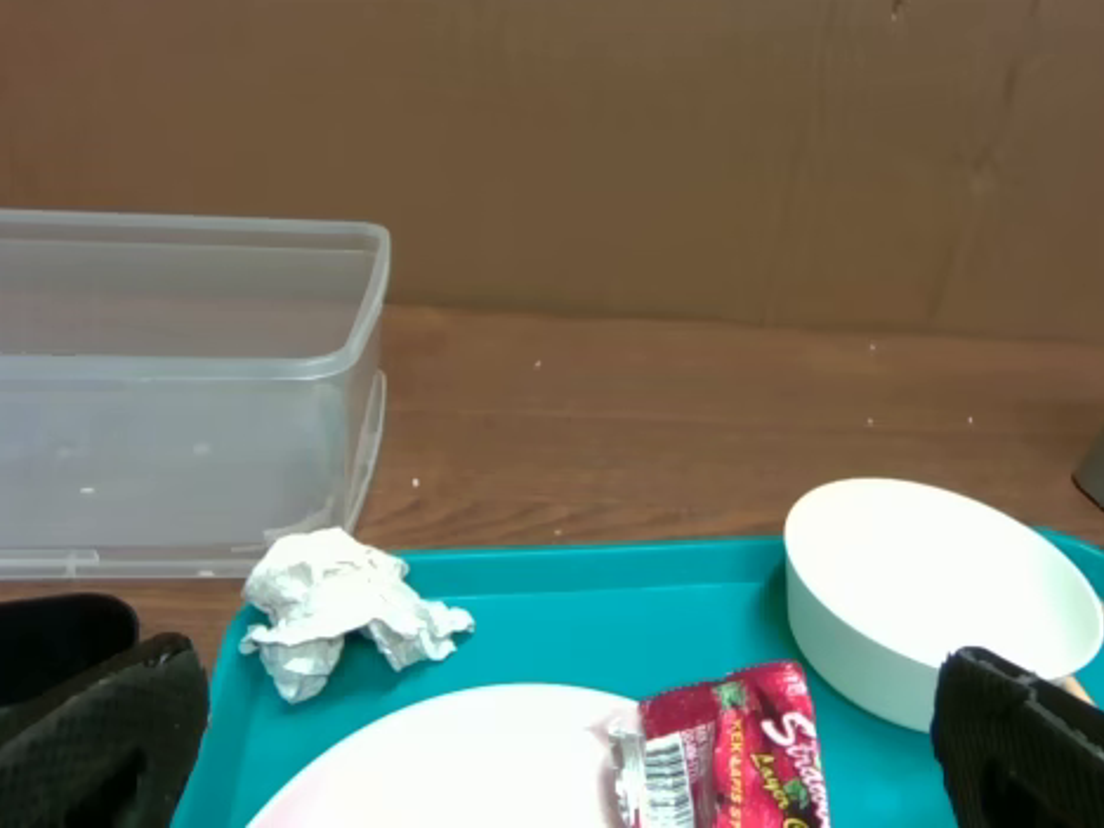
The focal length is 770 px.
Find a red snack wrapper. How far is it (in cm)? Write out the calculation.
Position in the image: (720, 756)
Opposite edges: (619, 764), (816, 742)
Size in the image = √((816 − 619)² + (764 − 742)²) = 198 px
Physical size ≈ 6.4 cm
Distance from the camera = focal length × physical size ÷ size in the image = 770 × 6.4 ÷ 198 = 24.9 cm
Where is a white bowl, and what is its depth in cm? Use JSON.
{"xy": [925, 576], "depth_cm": 35.2}
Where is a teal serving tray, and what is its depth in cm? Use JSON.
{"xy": [642, 619], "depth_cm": 32.9}
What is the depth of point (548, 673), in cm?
30.0
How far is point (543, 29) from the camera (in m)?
0.515
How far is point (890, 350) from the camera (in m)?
0.604
